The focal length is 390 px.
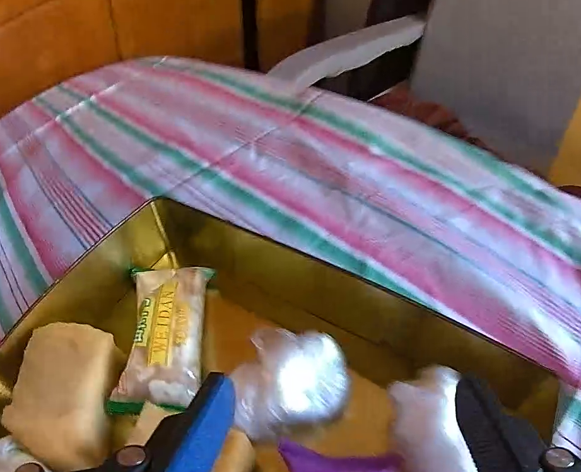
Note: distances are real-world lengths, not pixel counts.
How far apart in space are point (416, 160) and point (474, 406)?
0.288m

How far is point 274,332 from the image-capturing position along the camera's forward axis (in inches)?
7.60

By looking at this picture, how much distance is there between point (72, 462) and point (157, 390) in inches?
2.67

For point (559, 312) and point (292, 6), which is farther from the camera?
point (292, 6)

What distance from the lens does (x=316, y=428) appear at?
0.608 feet

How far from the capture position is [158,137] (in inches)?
15.95

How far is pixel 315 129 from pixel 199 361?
26.0 centimetres

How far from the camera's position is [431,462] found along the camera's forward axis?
0.137 metres

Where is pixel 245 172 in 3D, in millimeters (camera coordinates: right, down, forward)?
(-41, -57, 345)

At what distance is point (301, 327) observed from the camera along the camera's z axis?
0.755ft

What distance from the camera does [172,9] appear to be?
79.8 cm

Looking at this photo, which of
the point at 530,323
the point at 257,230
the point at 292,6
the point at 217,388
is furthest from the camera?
the point at 292,6

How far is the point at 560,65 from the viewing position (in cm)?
57.6

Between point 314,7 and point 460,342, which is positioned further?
point 314,7

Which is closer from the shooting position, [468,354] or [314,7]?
[468,354]

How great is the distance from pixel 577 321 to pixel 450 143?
208mm

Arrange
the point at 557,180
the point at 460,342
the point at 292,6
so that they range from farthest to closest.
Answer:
the point at 292,6
the point at 557,180
the point at 460,342

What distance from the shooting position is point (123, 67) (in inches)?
23.58

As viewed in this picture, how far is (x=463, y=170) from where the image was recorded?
0.327 metres

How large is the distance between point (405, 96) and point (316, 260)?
0.679 m

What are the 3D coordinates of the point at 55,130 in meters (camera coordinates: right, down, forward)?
(-0.336, -0.155, 0.464)

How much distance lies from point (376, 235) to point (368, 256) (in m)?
0.022

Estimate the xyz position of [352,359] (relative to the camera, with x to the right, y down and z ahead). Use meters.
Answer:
(0.035, 0.071, 0.213)
